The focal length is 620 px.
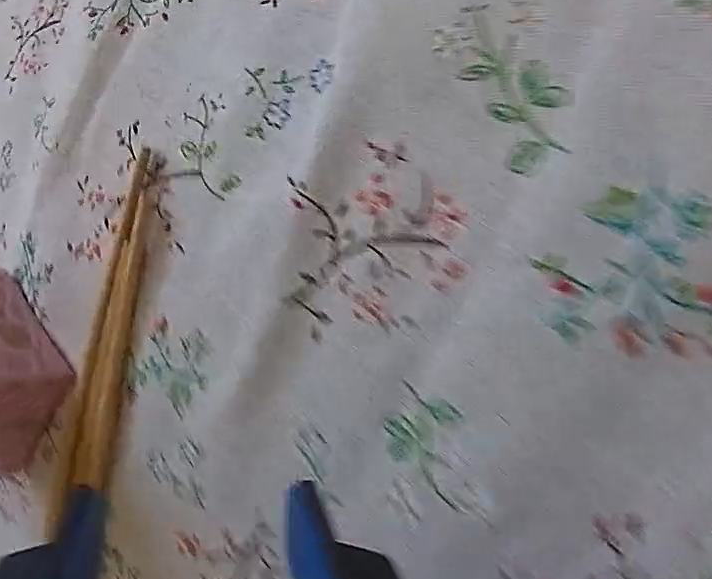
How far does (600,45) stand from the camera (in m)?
0.14

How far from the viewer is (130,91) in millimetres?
213

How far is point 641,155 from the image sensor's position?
0.14m

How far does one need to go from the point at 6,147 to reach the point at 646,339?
272 millimetres

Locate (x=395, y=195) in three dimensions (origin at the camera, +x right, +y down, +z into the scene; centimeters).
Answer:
(1.1, -2.5, 16.5)

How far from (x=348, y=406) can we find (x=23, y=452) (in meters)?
0.16

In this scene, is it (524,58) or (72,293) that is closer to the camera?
(524,58)

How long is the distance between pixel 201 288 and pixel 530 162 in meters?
0.11

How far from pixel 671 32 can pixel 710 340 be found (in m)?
0.07

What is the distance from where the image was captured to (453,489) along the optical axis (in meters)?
0.15

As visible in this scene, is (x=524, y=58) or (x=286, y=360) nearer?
(x=524, y=58)

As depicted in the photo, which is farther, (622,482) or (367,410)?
(367,410)

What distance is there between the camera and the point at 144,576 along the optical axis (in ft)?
0.67

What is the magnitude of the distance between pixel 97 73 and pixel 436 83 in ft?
0.46

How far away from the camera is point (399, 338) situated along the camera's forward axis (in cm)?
16.4

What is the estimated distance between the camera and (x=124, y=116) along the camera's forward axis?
215 mm

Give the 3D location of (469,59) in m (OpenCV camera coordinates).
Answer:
(0.033, -0.060, 0.155)

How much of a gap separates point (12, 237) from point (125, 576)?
161mm

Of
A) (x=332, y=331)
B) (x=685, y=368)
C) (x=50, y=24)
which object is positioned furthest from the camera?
(x=50, y=24)

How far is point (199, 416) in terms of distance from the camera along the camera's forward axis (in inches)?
7.61

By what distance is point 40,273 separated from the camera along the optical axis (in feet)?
0.77

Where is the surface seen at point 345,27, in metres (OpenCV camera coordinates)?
(0.000, -0.077, 0.171)

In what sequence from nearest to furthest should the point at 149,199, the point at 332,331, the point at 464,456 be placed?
the point at 464,456 → the point at 332,331 → the point at 149,199
